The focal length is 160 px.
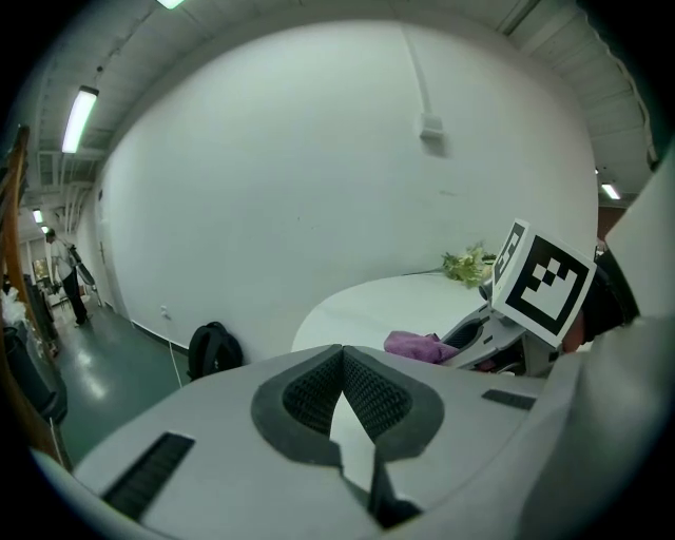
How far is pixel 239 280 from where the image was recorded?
0.693 meters

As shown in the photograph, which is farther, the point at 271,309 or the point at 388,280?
the point at 271,309

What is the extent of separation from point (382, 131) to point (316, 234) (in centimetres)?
47.9

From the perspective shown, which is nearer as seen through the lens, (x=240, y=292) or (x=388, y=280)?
(x=388, y=280)

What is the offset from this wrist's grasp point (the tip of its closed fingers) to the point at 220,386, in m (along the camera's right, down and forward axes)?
(-0.062, 0.001, -0.057)

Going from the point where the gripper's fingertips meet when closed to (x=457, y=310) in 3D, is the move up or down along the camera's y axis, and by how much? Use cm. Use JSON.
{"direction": "down", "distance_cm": 4.8}

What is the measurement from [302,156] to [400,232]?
0.482m

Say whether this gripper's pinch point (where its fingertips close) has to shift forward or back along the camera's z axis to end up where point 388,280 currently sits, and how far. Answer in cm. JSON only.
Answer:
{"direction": "forward", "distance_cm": 42.9}

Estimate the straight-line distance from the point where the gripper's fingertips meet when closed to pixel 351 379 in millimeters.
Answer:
28

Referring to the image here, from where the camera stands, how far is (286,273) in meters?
0.660

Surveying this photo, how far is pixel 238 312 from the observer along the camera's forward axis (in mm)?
745

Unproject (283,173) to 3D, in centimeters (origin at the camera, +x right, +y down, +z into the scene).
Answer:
(-22.3, -37.5, 55.8)

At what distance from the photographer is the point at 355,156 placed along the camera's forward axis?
521 millimetres

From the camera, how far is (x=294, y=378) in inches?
2.58

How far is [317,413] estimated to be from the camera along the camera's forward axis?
7.3 centimetres

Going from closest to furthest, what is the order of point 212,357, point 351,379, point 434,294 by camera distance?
point 351,379 → point 434,294 → point 212,357

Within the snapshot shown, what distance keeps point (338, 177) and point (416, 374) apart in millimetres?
623

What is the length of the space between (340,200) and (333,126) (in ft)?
1.004

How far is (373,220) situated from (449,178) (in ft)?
1.176

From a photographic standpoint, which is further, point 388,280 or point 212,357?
point 212,357

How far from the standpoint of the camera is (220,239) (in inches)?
25.61

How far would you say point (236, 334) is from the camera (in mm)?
787

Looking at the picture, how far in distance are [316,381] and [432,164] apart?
72.9 cm

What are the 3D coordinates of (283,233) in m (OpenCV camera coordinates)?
(-0.228, -0.140, 0.618)

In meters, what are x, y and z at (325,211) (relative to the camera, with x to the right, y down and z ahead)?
(-0.053, -0.216, 0.584)

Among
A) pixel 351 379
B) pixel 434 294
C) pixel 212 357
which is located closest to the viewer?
pixel 351 379

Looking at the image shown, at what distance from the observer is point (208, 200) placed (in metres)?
0.607
